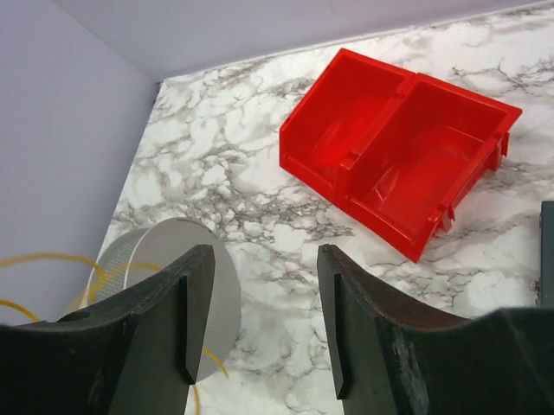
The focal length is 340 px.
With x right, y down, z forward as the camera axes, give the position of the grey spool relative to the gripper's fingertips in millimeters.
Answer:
(-133, 23, 243)
